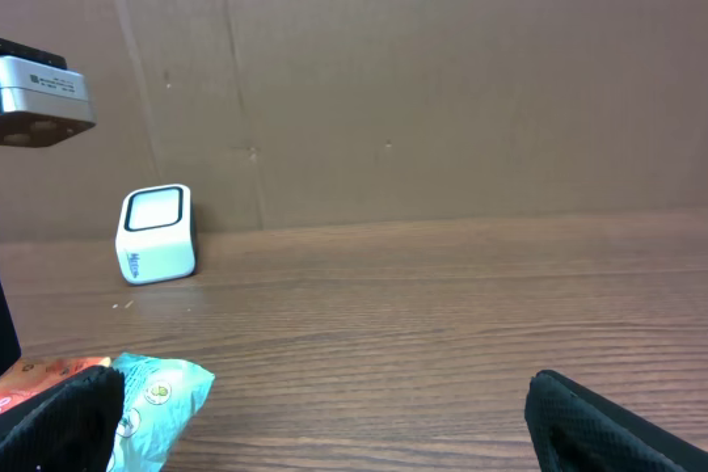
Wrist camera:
The gripper tips — how far from the teal packet at <167, 382> in centimetres?
Answer:
14.2 centimeters
